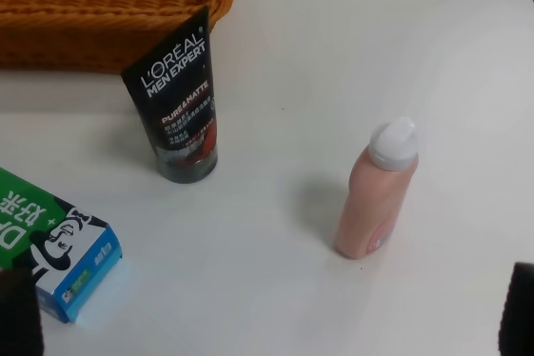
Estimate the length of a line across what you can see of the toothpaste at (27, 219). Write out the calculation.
Actual size ≈ 5.6 cm
Opposite edges: (0, 266), (45, 191)
Size in the image = sqrt((45 - 0)^2 + (266 - 191)^2) = 87 px
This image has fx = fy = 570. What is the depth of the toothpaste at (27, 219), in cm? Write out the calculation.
Distance = focal length * actual size / size in the image = 570 * 5.6 / 87 = 36.7 cm
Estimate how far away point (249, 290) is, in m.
0.389
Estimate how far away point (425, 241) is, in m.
0.412
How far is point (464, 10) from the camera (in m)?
0.560
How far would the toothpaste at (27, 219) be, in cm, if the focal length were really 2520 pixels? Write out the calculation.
Distance = focal length * actual size / size in the image = 2520 * 5.6 / 87 = 162.2 cm
